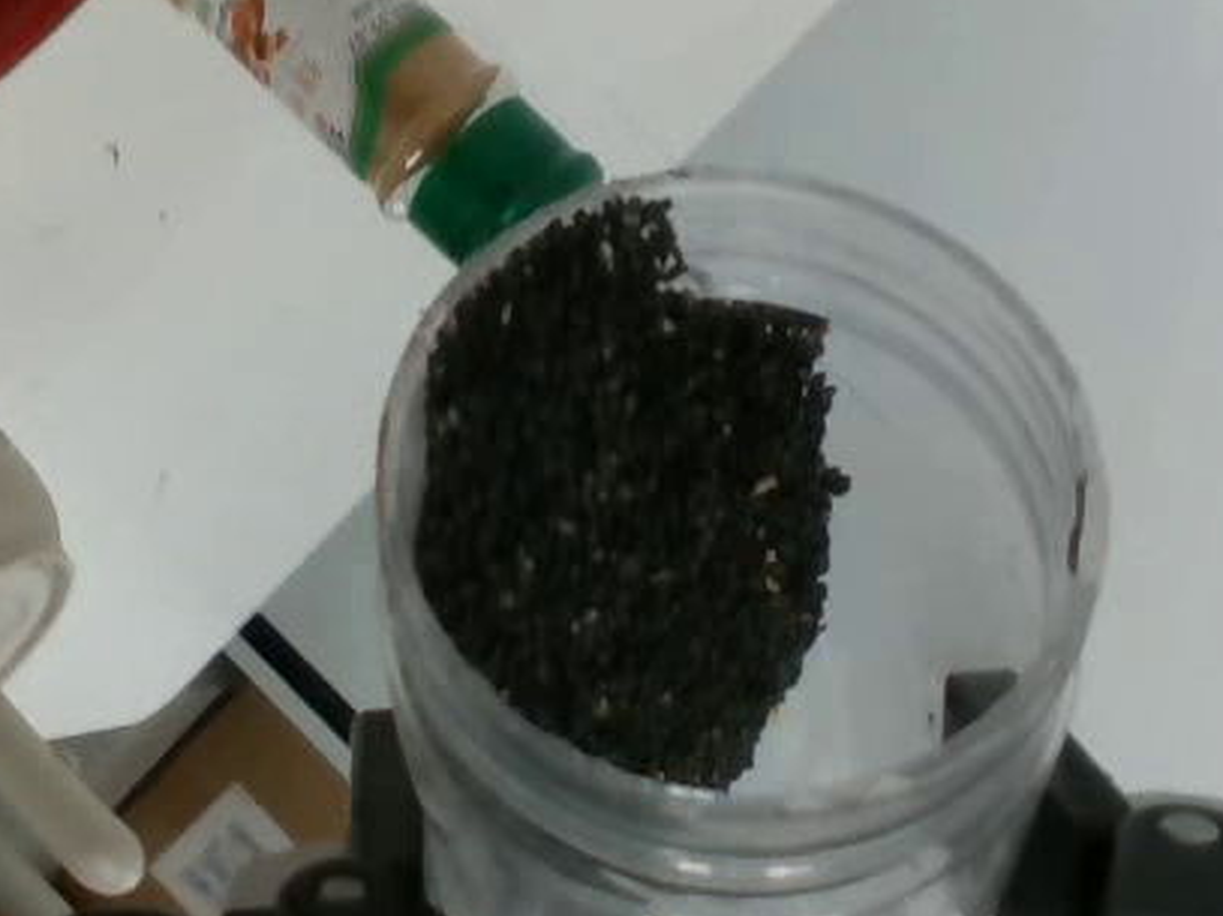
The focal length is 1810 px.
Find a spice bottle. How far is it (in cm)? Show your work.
Pixel: (455, 157)
Edge pixels: (303, 122), (419, 5)
Apparent span = sqrt((419 - 303)**2 + (122 - 5)**2) = 165 px
Physical span ~ 3.2 cm
Distance from the camera = focal length * physical span / apparent span = 1810 * 3.2 / 165 = 35.1 cm
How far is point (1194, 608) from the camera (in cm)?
105.6
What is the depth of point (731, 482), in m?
0.18
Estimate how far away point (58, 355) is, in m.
0.49
